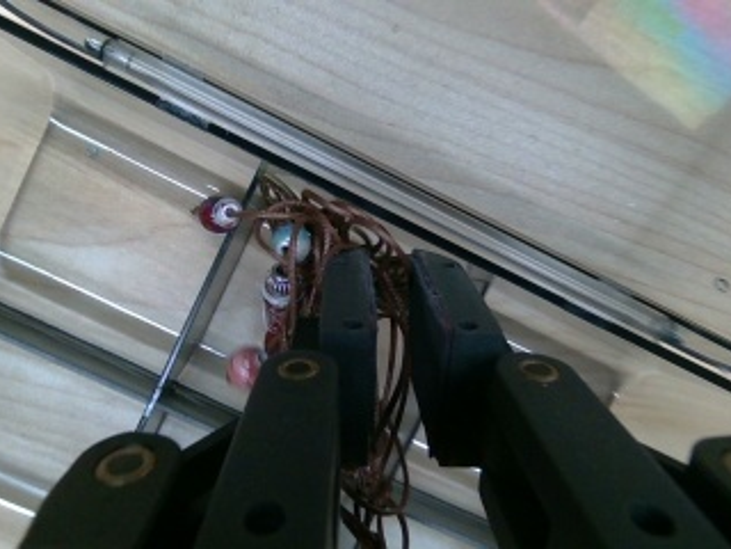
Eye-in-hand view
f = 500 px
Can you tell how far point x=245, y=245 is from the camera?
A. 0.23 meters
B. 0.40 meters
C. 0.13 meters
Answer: C
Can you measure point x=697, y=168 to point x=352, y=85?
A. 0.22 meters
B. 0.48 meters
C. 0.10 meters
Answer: C
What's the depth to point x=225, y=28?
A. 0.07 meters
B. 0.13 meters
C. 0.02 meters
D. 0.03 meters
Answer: B
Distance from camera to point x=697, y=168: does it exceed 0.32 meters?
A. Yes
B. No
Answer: B
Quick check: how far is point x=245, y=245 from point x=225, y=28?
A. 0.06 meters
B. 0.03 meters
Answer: A
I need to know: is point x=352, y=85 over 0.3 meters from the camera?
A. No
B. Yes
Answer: A
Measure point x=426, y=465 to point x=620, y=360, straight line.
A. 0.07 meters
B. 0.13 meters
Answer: A
